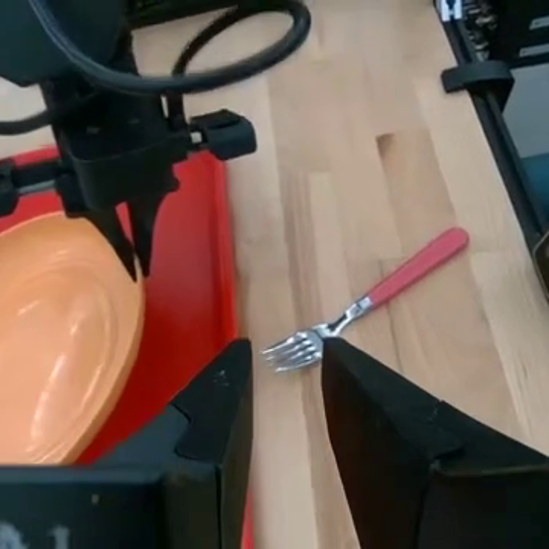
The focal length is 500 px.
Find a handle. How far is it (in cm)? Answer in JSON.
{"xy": [443, 249], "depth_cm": 38.4}
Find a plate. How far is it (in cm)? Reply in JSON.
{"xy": [9, 365], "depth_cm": 41.0}
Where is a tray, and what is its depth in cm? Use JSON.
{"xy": [192, 321], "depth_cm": 40.9}
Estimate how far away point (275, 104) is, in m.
0.503
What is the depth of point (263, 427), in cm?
35.9
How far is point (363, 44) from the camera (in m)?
0.518
